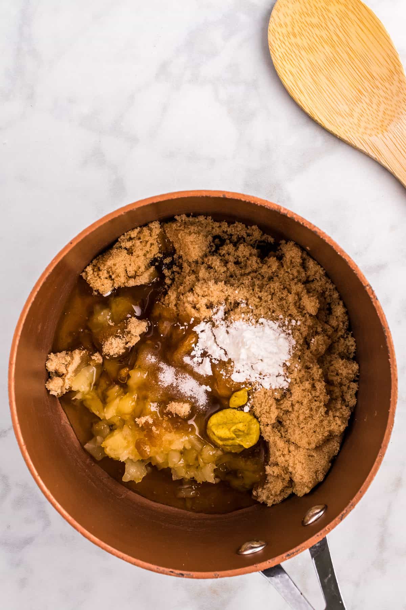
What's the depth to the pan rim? 31.2 centimeters.
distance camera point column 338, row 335 36.1 centimeters.
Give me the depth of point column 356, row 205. 40.2 centimeters.
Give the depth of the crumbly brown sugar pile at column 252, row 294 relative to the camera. 35.6 centimeters.
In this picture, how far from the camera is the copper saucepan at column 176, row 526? 36.2 centimeters.
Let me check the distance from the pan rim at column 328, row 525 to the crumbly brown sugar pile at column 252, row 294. 11.5 centimeters.
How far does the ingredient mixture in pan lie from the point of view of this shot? 35.9 centimeters.
